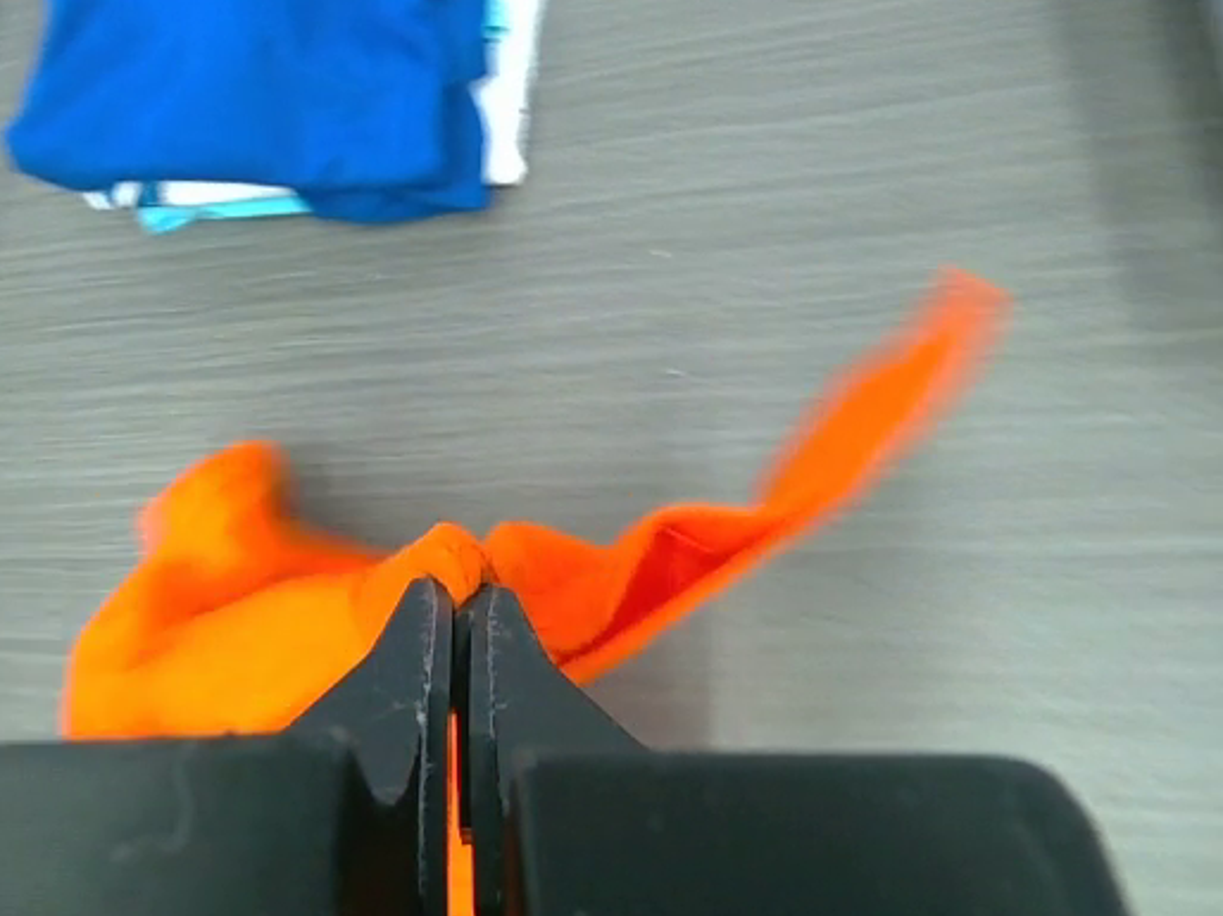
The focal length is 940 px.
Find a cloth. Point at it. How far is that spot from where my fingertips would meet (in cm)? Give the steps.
Where the fingertips would meet: at (467, 608), depth ~ 14.9 cm
Cloth: at (303, 58), depth ~ 44.5 cm
Ahead = object depth - fingertip depth = 44.5 - 14.9 = 29.6 cm
Right of the fingertips ~ -8.4 cm
Down from the fingertips ~ -22.8 cm
Total distance = sqrt(ahead**2 + right**2 + down**2) = sqrt(29.6**2 + (-8.4)**2 + (-22.8)**2) = 38.3 cm
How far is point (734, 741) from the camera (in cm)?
40.1
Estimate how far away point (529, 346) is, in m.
0.47
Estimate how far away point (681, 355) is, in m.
0.45
